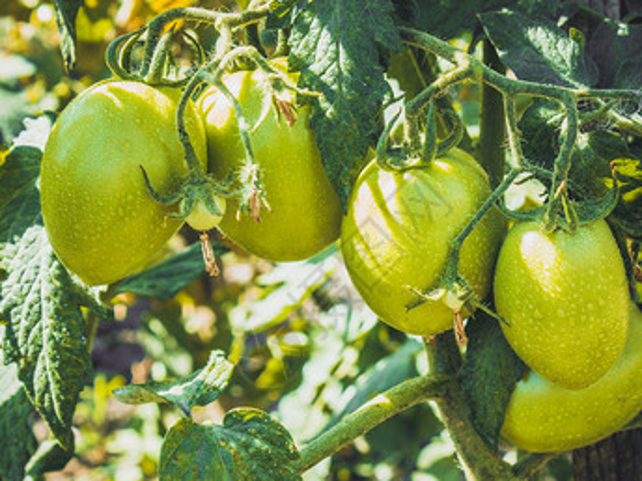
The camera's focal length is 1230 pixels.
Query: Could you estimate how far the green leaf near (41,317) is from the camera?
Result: Around 45.0 centimetres.
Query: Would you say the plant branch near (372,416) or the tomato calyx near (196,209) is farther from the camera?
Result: The plant branch.
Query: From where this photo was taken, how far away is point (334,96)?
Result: Around 38.4 centimetres.
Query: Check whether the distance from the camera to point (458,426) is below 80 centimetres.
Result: Yes.
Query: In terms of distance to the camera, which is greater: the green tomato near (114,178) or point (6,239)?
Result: Point (6,239).
